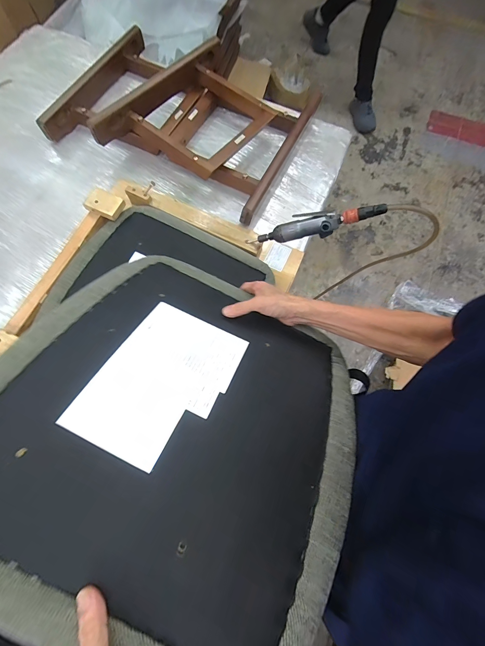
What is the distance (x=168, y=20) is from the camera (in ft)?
3.805

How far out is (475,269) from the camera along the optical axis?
168.1 cm

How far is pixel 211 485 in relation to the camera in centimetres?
34.0

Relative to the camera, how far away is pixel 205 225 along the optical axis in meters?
0.689

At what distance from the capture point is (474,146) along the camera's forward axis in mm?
2046

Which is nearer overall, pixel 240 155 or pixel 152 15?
pixel 240 155

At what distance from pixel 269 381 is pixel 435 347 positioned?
22.9cm

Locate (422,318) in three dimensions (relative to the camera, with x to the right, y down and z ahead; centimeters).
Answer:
(24.6, -0.8, 41.2)

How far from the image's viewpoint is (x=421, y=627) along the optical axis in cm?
23.2

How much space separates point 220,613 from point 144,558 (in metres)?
0.084

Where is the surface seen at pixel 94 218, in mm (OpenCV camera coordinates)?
(-336, -240, 641)

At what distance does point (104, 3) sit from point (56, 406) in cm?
168.7

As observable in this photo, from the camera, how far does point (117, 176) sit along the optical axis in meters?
0.768

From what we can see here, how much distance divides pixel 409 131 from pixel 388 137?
0.217 metres

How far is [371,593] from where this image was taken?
300 millimetres

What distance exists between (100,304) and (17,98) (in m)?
0.868

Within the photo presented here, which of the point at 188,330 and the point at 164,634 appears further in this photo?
the point at 188,330

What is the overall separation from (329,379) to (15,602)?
1.336ft

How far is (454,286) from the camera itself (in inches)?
65.15

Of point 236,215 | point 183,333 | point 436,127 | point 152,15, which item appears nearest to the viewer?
point 183,333

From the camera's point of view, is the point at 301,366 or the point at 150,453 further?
the point at 301,366

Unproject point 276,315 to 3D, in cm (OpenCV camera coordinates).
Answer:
(5.4, -1.4, 47.4)

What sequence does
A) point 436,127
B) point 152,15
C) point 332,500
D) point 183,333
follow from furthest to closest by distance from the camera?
point 436,127 > point 152,15 > point 183,333 > point 332,500
